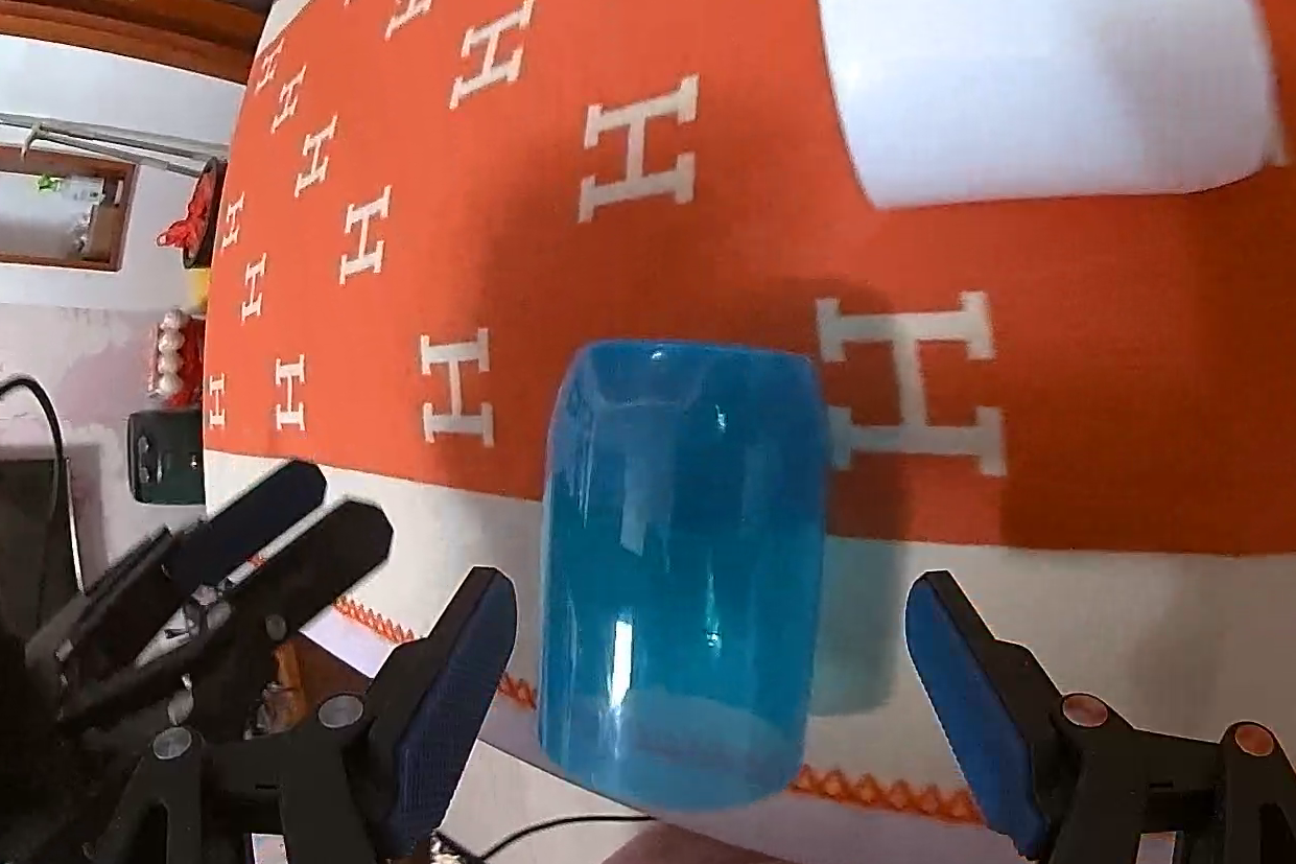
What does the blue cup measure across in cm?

6.5 cm

